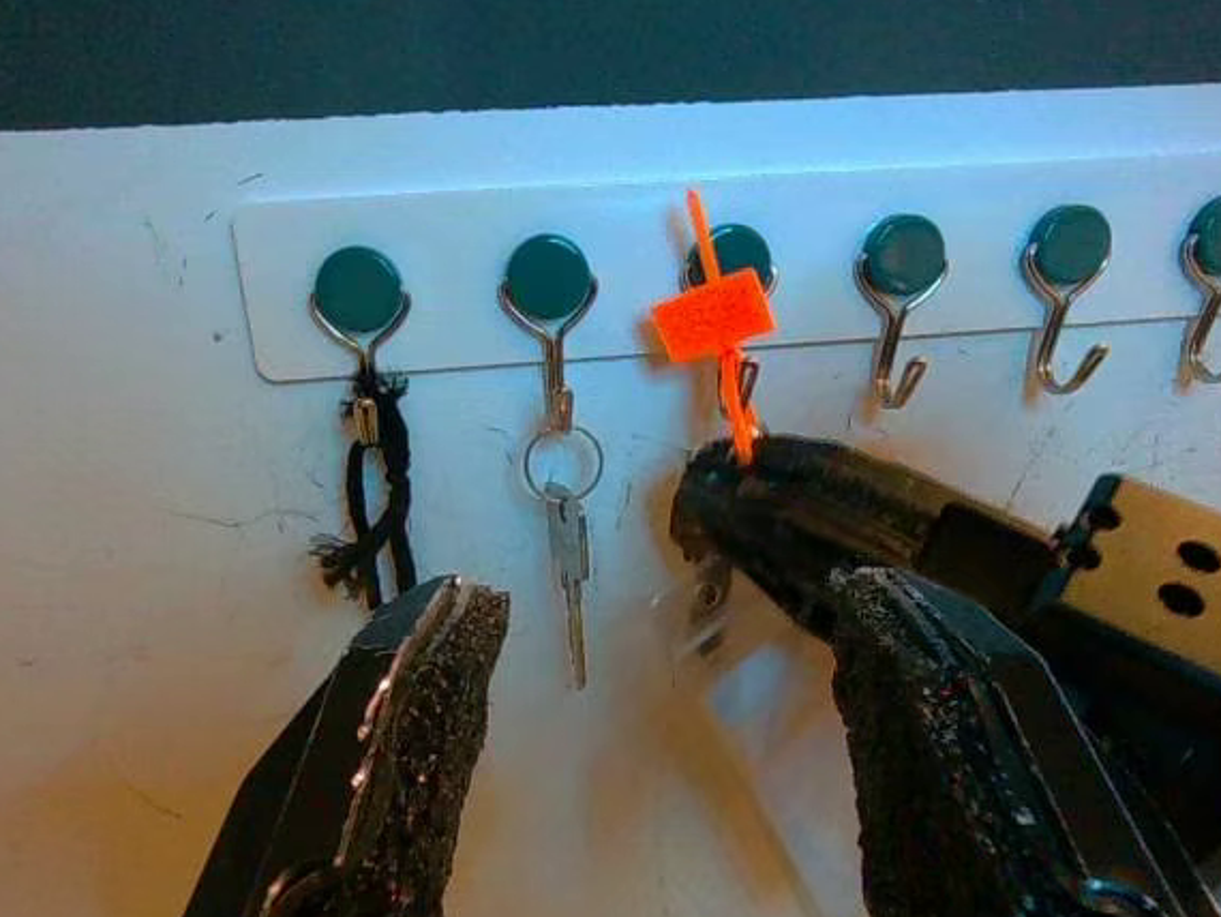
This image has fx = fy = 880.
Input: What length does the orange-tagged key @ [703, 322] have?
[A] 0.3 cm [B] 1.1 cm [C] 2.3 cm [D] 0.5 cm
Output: [C]
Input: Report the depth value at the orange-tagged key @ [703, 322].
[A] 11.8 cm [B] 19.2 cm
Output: [B]
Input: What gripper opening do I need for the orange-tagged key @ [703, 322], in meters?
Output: 0.015 m
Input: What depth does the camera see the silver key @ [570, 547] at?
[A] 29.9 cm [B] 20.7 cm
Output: [B]
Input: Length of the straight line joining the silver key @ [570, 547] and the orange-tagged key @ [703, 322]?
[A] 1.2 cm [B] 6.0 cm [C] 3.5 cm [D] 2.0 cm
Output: [B]
